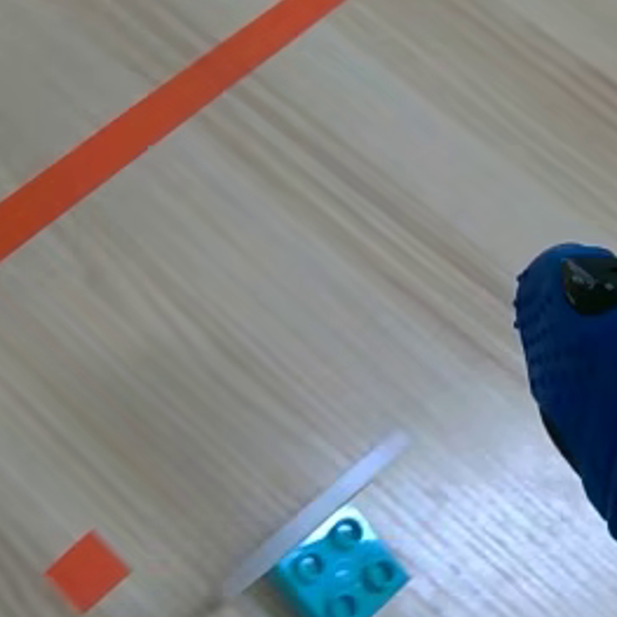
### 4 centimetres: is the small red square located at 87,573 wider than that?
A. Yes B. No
B

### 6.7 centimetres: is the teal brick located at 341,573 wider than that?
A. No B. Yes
A

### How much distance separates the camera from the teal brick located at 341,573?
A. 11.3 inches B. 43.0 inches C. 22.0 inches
A

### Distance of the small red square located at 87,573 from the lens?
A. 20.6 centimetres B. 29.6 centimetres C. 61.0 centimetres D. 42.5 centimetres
B

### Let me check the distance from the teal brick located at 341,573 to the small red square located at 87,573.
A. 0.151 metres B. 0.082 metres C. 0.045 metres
B

